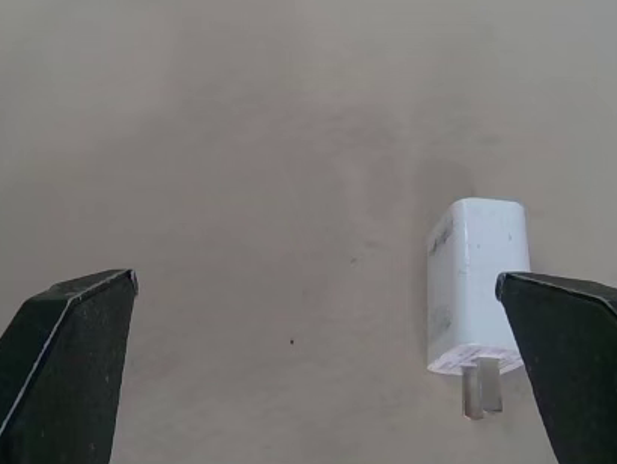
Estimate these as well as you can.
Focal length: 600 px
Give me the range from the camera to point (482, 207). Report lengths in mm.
Close to 191 millimetres.
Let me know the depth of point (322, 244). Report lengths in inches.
Its depth is about 8.1 inches.
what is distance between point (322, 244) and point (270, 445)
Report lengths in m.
Roughly 0.069 metres.
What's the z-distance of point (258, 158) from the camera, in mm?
The camera is 218 millimetres from point (258, 158).
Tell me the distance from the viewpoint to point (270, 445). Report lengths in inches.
6.6 inches.
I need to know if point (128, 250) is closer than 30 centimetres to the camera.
yes
